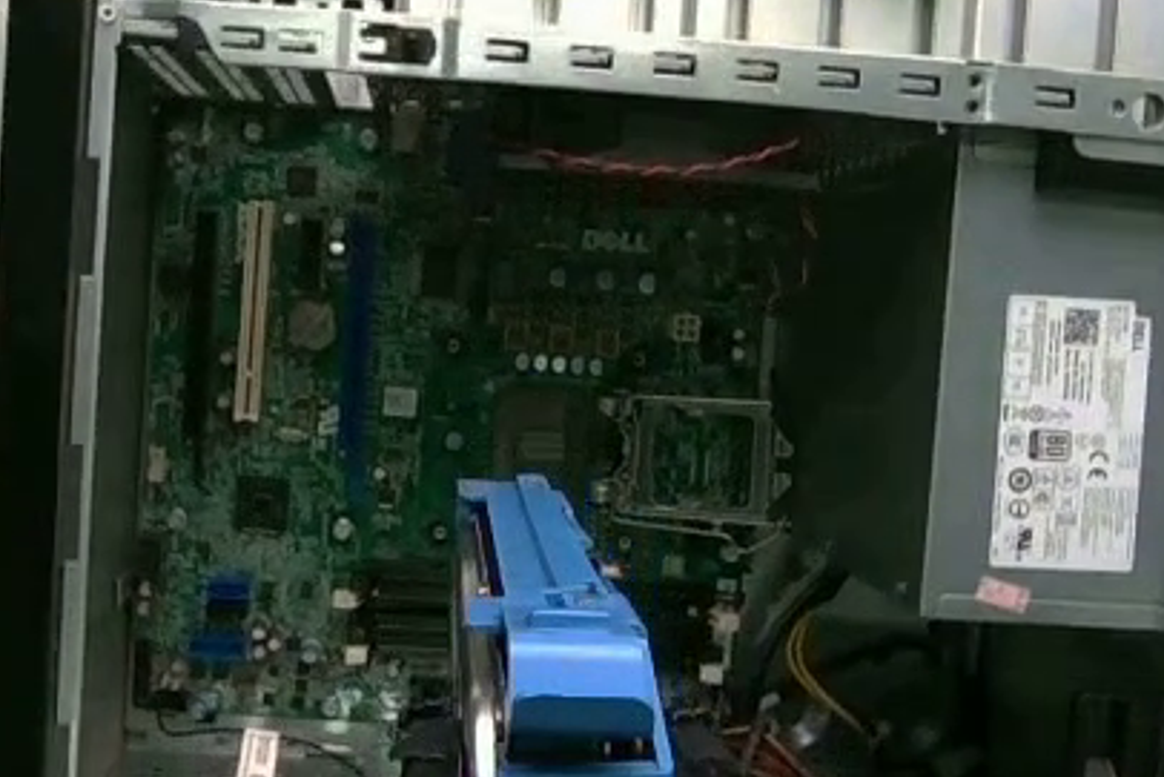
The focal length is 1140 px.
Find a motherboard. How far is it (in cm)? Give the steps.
Position in the image: (408, 299)
Endpoints: (151, 400), (781, 430)
Size in pixels = sqrt((781 - 151)^2 + (430 - 400)^2) = 631 px
Actual size: about 24.8 cm
Depth = focal length * actual size / size in pixels = 1140 * 24.8 / 631 = 44.8 cm
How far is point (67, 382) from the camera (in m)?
0.295
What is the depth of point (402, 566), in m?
0.455
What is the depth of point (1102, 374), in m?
0.319
